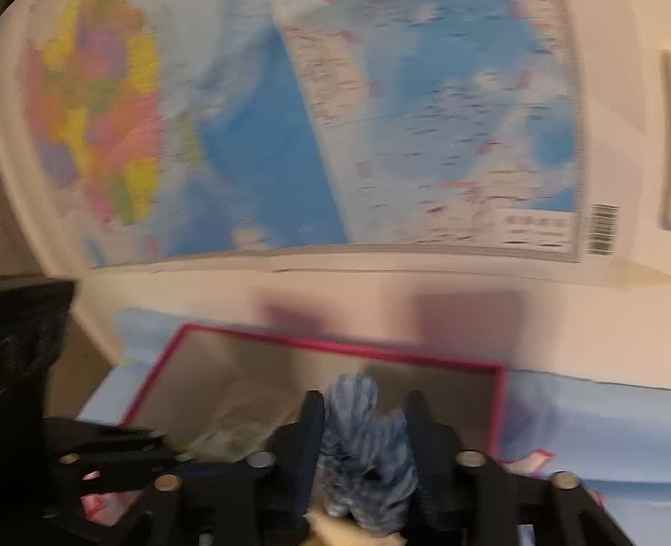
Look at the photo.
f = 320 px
The estimated depth of the spot at (554, 346) from the camera is 161 millimeters.
Comparing how far the spot at (220, 401) and the spot at (132, 350) are from the camera, the nearer is the spot at (220, 401).
The z-distance from the camera to the spot at (448, 381) is 167 millimeters.
